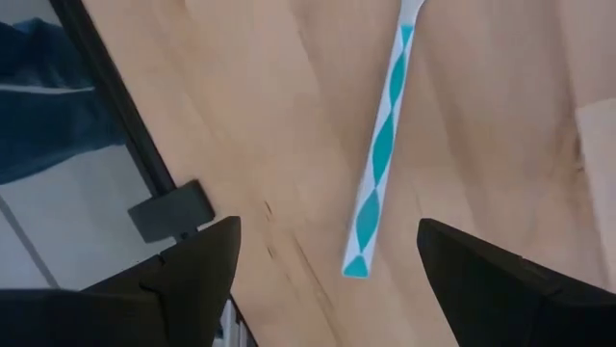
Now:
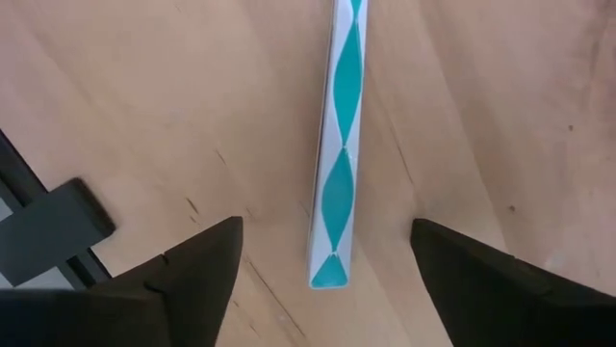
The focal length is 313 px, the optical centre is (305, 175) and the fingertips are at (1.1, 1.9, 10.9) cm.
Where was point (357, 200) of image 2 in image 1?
[380, 222]
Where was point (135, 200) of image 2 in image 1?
[231, 199]
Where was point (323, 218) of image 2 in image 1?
[356, 230]
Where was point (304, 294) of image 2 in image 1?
[337, 279]
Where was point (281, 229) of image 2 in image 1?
[326, 232]
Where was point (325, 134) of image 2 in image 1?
[364, 177]
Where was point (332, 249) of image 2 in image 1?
[360, 251]
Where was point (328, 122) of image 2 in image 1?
[367, 171]
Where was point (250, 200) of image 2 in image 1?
[307, 210]
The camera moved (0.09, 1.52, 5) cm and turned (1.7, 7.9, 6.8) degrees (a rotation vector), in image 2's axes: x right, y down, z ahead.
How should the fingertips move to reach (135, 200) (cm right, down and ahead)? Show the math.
Match in image 1: (231, 199)
Lens distortion: small
Without the rotation = (231, 199) rotated by (-1.7, -7.9, -6.8) degrees = (188, 221)
Parallax in x = 188 - 135 = 53 px
Pixels from centre = 188 - 305 = -117 px
Depth = (focal length * move right - pixels from centre * move ahead) / parallax = (313 * 0.09 - (-117) * 5) / 53 = (28.17 - (-585)) / 53 = 613.17 / 53 = 11.6 cm
Right of the camera = (x - centre x) * depth / focal length = (135 - 305) * 11.6 / 313 = -6.3 cm
Down from the camera = (y - centre y) * depth / focal length = (200 - 175) * 11.6 / 313 = 0.9 cm
Offset = (right, down, depth) - fingertips = (-6.3, 0.9, 11.6) - (1.1, 1.9, 10.9) = (-7.4, -1.0, 0.7) cm
Between the fingers? no
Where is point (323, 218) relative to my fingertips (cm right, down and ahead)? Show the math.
Match in image 1: (356, 230)
Lens distortion: small
Without the rotation = (356, 230) rotated by (-1.7, -7.9, -6.8) degrees = (319, 235)
Parallax in y = 235 - 218 = 17 px
Pixels from centre = 235 - 175 = 60 px
Depth = (focal length * move down - pixels from centre * move ahead) / parallax = (313 * 1.52 - 60 * 5) / 17 = (475.76 - 300) / 17 = 175.76 / 17 = 10.3 cm
Right of the camera = (x - centre x) * depth / focal length = (323 - 305) * 10.3 / 313 = 0.6 cm
Down from the camera = (y - centre y) * depth / focal length = (218 - 175) * 10.3 / 313 = 1.4 cm
Offset = (right, down, depth) - fingertips = (0.6, 1.4, 10.3) - (1.1, 1.9, 10.9) = (-0.5, -0.5, -0.6) cm
Between the fingers? yes
